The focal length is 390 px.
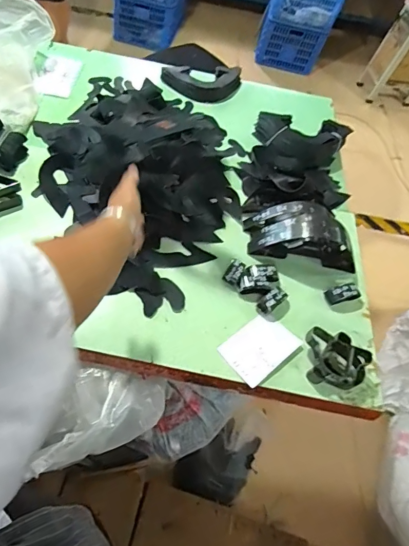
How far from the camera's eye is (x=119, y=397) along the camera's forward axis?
30.41 inches

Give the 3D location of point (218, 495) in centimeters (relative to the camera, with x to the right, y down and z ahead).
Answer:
(2.8, 67.8, 126.0)

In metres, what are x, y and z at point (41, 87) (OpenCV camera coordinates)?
(-0.497, -0.566, 1.106)

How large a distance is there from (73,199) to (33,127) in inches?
11.29

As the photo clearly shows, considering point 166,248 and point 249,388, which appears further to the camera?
point 166,248

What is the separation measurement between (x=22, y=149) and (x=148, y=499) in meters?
1.100

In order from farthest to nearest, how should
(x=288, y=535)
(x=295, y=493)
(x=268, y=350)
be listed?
(x=295, y=493), (x=288, y=535), (x=268, y=350)

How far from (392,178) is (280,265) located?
1.834 m

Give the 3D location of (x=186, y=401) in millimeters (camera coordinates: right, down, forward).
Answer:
(-48, 280, 881)

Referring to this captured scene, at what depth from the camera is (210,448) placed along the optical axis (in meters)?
1.304

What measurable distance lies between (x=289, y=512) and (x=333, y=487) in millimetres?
304

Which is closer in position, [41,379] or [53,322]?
[41,379]

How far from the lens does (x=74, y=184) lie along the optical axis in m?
0.929

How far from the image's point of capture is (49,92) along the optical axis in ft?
3.646

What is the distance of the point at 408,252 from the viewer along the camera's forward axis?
211.2 cm

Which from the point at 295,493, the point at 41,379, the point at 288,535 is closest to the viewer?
the point at 41,379

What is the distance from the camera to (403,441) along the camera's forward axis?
147.2cm

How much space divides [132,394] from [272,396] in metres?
0.282

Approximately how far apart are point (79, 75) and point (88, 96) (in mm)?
102

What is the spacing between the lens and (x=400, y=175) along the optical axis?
8.242 feet

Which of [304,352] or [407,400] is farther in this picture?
[407,400]

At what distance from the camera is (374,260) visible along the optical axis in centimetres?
199.4

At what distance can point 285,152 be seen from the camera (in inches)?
47.02
